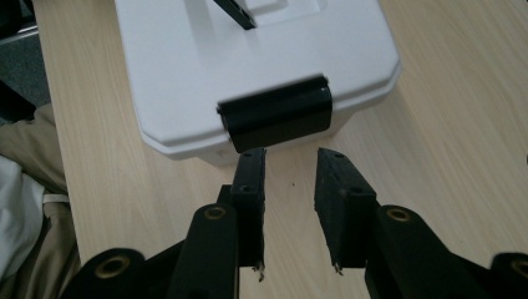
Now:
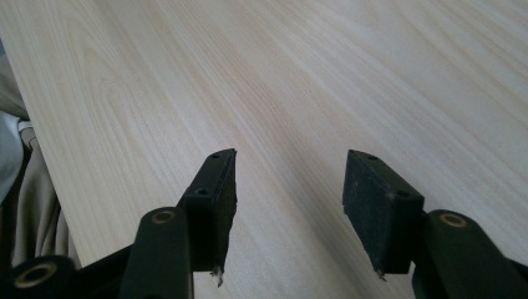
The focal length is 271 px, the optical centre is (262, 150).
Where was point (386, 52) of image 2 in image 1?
out of view
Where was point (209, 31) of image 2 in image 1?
hidden
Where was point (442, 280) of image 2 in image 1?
on the gripper
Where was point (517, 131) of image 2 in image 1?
out of view
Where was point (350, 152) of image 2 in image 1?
on the gripper
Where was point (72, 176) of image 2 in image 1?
out of view
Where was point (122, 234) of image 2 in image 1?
out of view
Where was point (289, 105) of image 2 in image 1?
out of view
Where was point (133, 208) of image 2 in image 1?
out of view
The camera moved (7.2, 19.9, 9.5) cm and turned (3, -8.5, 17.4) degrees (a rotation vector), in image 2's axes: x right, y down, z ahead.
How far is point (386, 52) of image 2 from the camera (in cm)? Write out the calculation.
Same point in image 1: out of view, so can't triangulate
Depth ~ 15.7 cm
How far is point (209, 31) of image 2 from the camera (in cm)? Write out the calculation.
Same point in image 1: hidden, so can't triangulate
Depth ~ 19.1 cm
